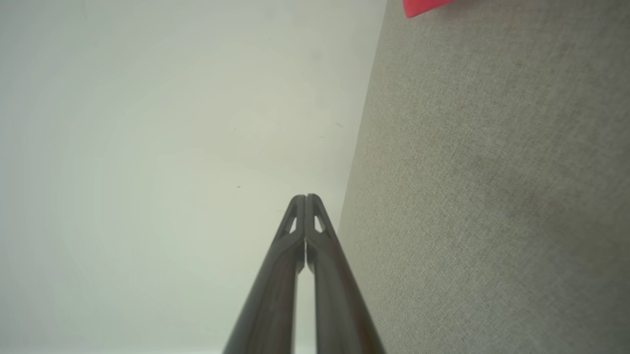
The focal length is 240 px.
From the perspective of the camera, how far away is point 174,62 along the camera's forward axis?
1.371 feet

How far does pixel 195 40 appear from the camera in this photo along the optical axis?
41.1cm

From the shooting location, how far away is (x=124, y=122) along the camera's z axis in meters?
0.454

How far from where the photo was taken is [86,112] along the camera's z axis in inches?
17.49

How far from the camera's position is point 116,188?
1.637 ft

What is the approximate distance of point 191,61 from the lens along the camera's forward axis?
1.379 ft
